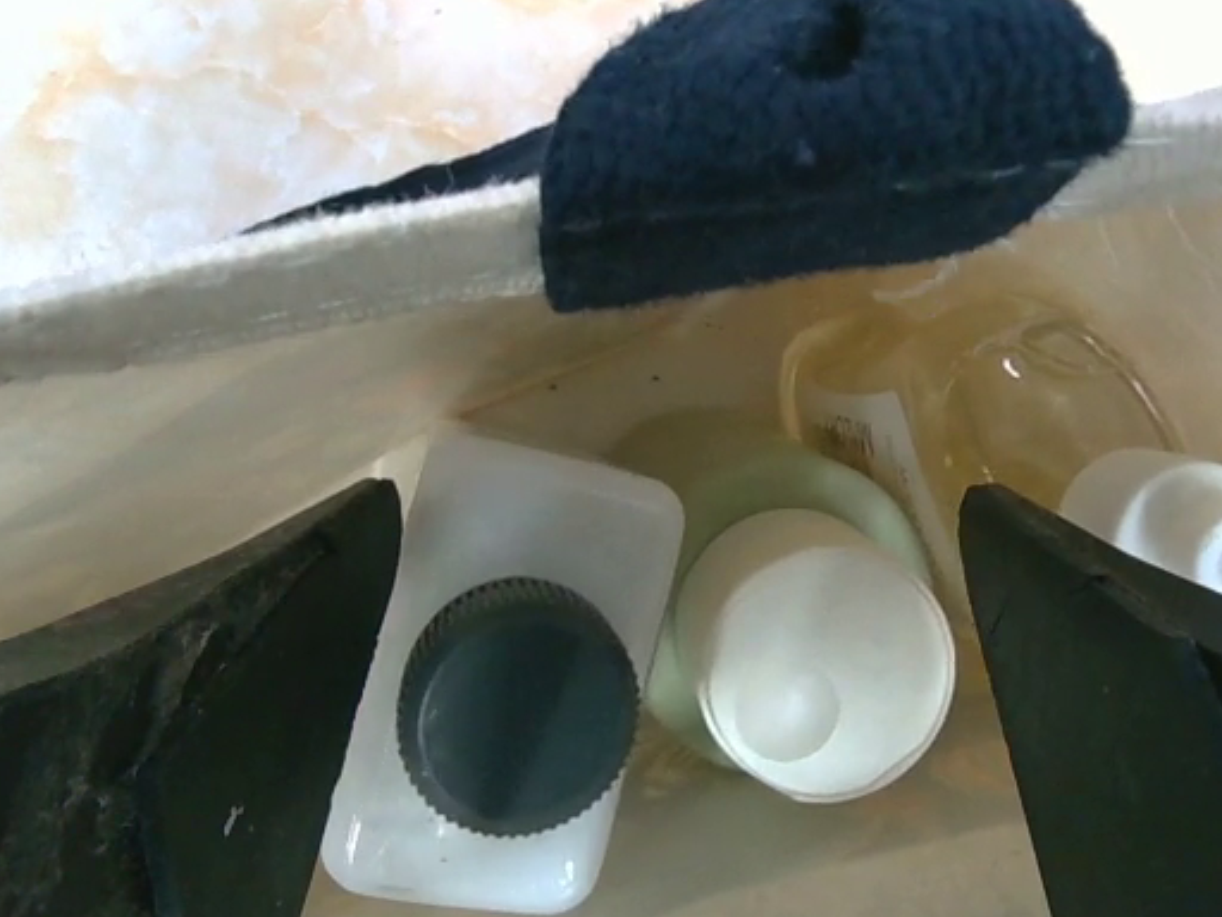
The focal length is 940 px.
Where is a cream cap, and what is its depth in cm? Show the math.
Pixel: (817, 655)
Edges: (750, 775), (869, 538)
Size in pixels = √((869 - 750)² + (775 - 538)²) = 265 px
Physical size ≈ 4.7 cm
Distance from the camera = focal length × physical size / size in pixels = 940 × 4.7 / 265 = 16.7 cm
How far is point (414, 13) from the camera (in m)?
0.305
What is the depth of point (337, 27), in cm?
30.2
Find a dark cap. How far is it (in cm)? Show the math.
Pixel: (514, 703)
Edges: (458, 597), (569, 819)
Size in pixels = √((569 - 458)² + (819 - 597)²) = 248 px
Physical size ≈ 3.9 cm
Distance from the camera = focal length × physical size / size in pixels = 940 × 3.9 / 248 = 14.8 cm
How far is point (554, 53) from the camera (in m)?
0.312
